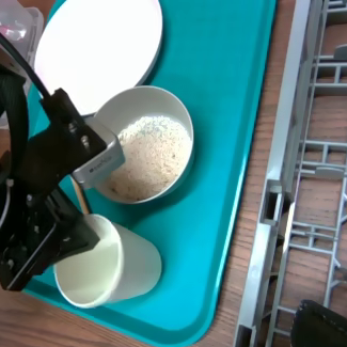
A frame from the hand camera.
The gripper's remaining advance to be level with the white bowl seen at x=144, y=144 is 0.289 metres.
The left-right offset of the white bowl seen at x=144, y=144 with respect to the end effector is 0.019 metres to the right.
